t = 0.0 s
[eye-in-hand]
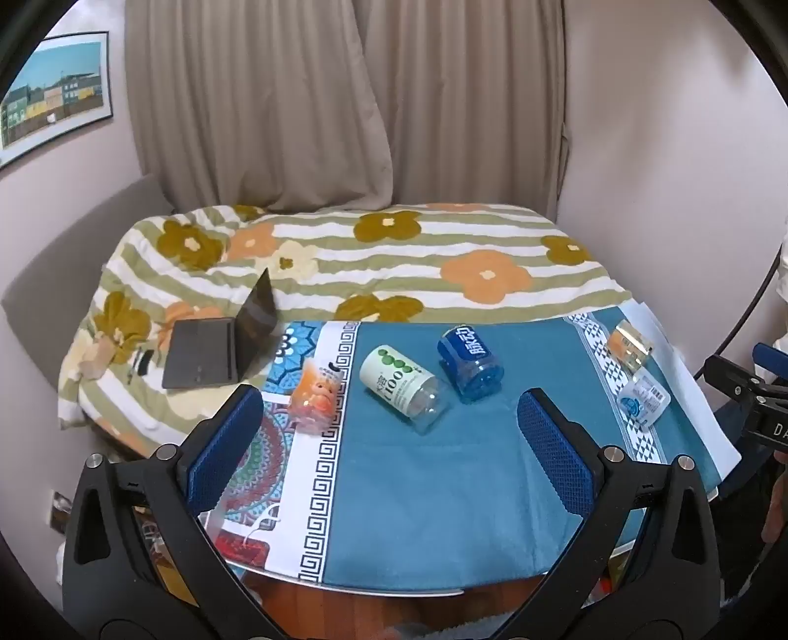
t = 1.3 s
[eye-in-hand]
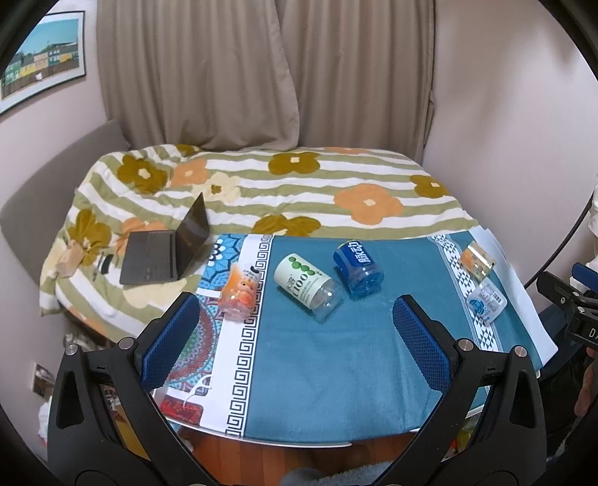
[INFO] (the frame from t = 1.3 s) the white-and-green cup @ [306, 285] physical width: 6.5 cm.
